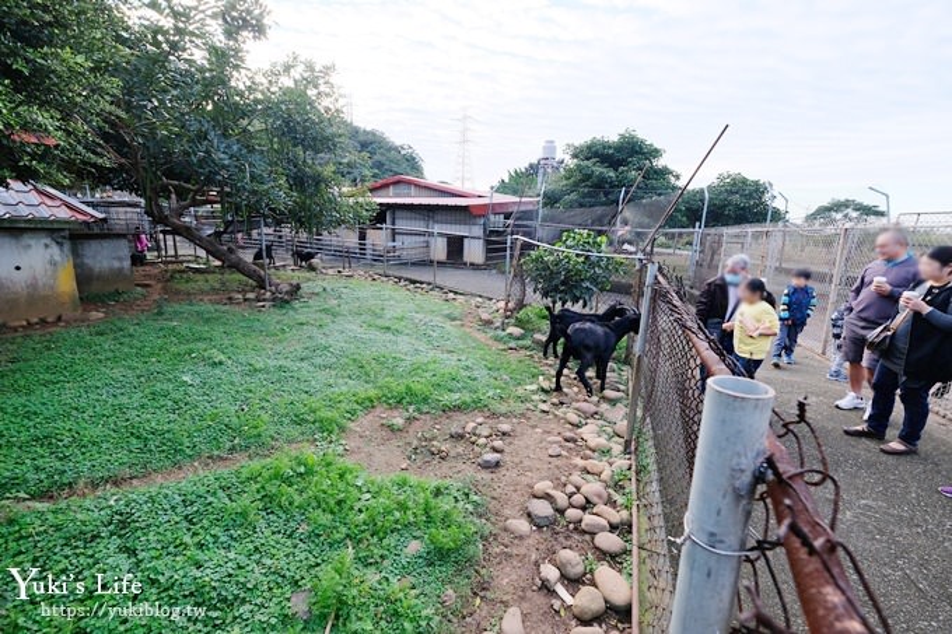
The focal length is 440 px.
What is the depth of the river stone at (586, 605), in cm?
231.8
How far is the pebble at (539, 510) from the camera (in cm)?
297.9
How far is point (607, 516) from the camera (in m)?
2.963
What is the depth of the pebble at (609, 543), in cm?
273.4
